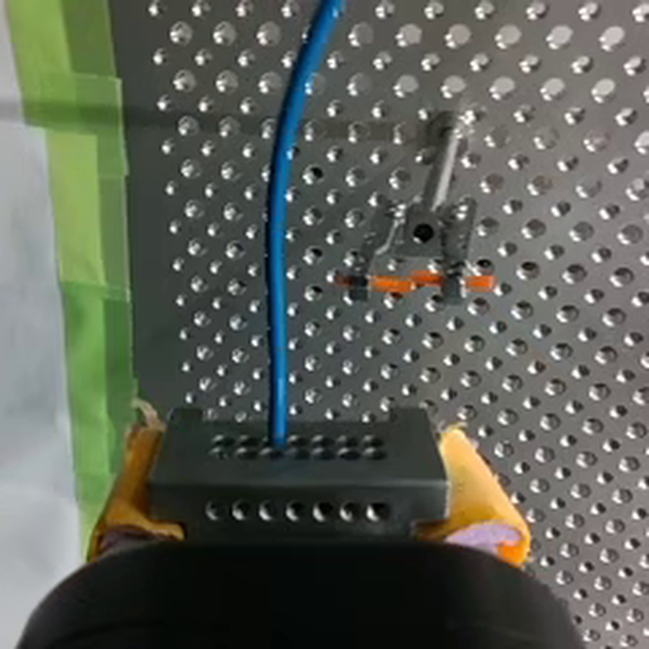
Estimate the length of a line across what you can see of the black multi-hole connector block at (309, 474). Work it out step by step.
Real size: about 4.1 cm
Endpoints: (150, 474), (444, 474)
Apparent size = 444 - 150 = 294 px
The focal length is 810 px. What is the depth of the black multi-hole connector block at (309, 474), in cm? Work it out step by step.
Distance from the camera = focal length * real size / apparent size = 810 * 4.1 / 294 = 11.3 cm
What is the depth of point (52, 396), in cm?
48.0
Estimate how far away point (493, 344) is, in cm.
39.6
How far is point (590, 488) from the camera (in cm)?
42.2
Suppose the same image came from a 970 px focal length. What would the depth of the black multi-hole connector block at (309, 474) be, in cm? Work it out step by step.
Distance from the camera = focal length * real size / apparent size = 970 * 4.1 / 294 = 13.5 cm
